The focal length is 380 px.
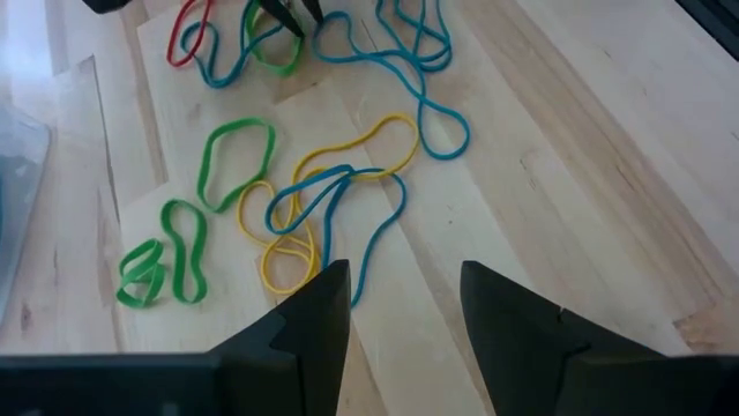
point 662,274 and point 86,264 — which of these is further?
point 86,264

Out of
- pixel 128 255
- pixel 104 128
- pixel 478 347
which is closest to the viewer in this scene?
pixel 478 347

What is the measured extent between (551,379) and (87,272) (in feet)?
0.962

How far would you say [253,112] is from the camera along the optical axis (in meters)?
0.253

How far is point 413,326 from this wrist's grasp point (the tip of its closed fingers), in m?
0.088

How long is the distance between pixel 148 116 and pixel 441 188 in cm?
22.6

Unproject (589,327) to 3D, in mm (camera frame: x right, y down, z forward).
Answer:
(39, 21, 67)

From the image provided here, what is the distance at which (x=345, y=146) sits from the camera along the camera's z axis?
0.744ft

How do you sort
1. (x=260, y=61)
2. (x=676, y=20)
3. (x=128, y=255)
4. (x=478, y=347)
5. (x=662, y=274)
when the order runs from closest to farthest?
(x=478, y=347) < (x=662, y=274) < (x=676, y=20) < (x=128, y=255) < (x=260, y=61)

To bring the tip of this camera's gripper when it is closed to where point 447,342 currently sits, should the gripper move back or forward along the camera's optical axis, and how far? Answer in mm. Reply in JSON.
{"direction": "forward", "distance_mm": 73}

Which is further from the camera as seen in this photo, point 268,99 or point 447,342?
point 268,99

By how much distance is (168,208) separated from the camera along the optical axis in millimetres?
247

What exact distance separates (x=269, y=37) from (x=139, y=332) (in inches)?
8.48

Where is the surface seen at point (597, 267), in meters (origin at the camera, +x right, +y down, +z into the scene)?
(0.106, 0.026, 0.175)

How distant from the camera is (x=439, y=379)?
178 millimetres

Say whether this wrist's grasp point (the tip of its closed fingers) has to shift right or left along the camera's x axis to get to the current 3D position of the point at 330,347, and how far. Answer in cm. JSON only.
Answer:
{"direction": "left", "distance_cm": 1.9}

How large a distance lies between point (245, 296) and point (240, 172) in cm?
7.9

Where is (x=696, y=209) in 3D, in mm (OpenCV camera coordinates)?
(150, -1, 171)

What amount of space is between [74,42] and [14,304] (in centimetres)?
22.5

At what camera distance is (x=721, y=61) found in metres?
0.186

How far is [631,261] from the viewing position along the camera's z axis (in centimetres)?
17.2

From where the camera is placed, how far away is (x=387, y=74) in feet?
0.768

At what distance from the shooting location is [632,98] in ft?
0.630

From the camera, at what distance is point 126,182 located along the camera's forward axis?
0.265 meters

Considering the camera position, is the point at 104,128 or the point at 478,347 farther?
the point at 104,128

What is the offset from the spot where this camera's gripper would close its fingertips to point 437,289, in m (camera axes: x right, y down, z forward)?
(0.023, 0.020, 0.081)

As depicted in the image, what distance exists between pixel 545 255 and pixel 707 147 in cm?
9.2
